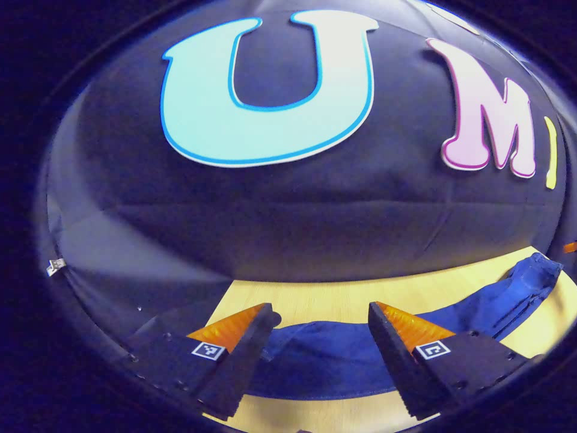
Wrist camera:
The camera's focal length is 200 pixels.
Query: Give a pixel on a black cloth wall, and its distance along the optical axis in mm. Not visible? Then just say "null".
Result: (x=298, y=229), 328 millimeters
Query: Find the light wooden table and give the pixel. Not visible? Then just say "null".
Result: (x=321, y=298)
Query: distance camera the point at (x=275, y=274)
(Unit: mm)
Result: 450 millimeters
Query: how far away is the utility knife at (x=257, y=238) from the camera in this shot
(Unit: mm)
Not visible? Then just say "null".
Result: null
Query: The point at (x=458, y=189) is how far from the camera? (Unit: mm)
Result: 230 millimeters
